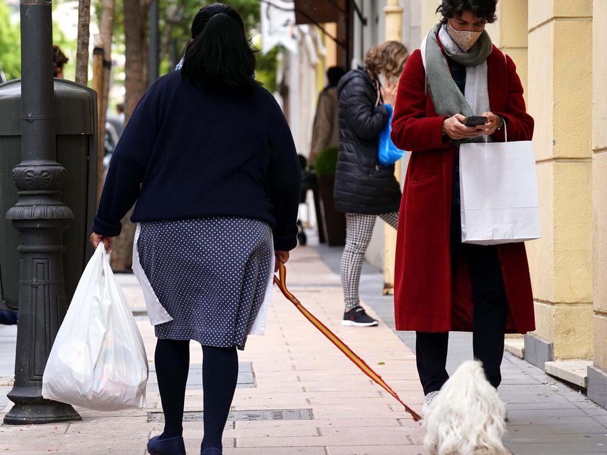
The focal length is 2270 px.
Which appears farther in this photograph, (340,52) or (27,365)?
(340,52)

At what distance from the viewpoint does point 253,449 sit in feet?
29.7

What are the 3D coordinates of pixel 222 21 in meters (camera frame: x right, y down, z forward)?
(-0.29, -0.73, 8.04)

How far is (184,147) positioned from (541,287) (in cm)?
481

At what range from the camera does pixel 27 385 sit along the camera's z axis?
1026 cm

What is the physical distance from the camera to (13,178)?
10247 millimetres

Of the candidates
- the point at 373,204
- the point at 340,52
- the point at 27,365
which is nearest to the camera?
the point at 27,365

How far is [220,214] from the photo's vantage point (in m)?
8.00

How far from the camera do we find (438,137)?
27.8 ft

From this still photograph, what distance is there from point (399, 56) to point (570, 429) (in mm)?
6694

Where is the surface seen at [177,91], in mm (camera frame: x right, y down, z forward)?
(-449, -487, 8090)

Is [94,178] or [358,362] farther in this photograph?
[94,178]

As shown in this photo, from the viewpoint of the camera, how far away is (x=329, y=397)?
11.1 metres

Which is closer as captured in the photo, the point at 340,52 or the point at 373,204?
the point at 373,204

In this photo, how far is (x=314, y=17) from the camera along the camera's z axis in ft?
104

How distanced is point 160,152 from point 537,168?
15.9 ft

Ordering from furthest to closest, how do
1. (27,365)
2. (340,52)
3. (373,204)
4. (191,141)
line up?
(340,52) > (373,204) > (27,365) > (191,141)

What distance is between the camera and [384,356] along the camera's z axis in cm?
1336

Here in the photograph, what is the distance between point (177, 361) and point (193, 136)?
3.01 ft

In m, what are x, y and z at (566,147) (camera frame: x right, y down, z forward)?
(1.39, -0.42, 12.00)

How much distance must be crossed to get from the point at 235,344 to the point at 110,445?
1.38 meters

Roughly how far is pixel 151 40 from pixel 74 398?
28440 mm

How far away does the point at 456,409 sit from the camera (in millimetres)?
7259
